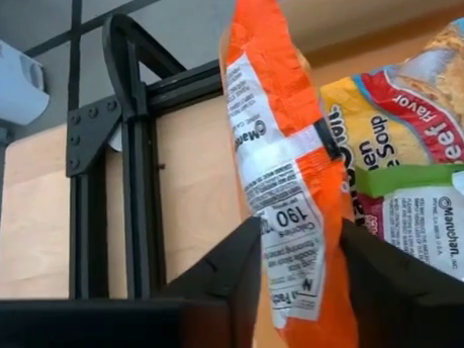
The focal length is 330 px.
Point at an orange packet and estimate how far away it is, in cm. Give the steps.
Position in the image: (274, 145)
Edge pixels: (241, 180), (339, 156)
Size in pixels = √((339 − 241)² + (180 − 156)²) = 101 px
True size ≈ 3.1 cm
Depth = focal length × true size / size in pixels = 330 × 3.1 / 101 = 10.1 cm
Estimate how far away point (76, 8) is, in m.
1.776
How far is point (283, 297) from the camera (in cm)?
9.8
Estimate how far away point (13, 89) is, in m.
1.562
